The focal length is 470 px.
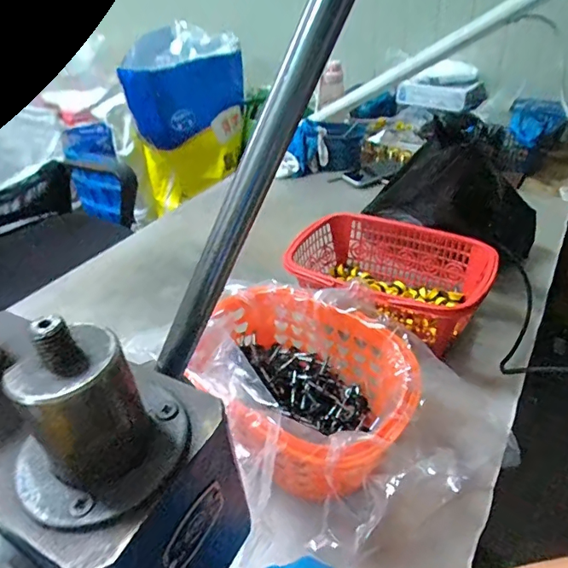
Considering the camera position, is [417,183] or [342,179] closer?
[417,183]

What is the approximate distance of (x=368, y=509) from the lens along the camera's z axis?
1.298ft

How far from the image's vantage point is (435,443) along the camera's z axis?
0.473 metres

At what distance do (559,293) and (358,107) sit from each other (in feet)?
2.657

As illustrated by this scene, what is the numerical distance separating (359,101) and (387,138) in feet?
0.855

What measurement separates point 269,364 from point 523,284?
1.417ft

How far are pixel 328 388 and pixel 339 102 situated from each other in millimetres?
1099

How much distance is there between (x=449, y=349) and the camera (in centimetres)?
64.0

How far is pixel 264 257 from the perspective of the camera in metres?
0.875

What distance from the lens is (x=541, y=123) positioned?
1.084 meters

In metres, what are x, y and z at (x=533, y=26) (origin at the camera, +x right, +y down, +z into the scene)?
(0.512, -0.529, 0.971)

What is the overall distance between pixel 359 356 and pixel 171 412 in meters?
0.419

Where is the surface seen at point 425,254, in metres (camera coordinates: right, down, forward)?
(0.223, -0.046, 0.747)

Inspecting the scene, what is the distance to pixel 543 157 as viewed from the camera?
1.163 m

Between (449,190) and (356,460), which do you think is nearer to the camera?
(356,460)

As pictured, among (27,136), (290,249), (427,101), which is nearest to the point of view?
(290,249)

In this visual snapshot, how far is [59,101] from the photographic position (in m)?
2.005

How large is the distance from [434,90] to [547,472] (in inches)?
42.56

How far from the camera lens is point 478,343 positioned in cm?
70.6

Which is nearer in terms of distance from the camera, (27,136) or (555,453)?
(555,453)

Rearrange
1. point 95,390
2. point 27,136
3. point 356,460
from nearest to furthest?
point 95,390 → point 356,460 → point 27,136

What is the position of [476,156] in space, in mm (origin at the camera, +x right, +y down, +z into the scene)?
(270, -179, 664)

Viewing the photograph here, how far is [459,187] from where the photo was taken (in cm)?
74.7
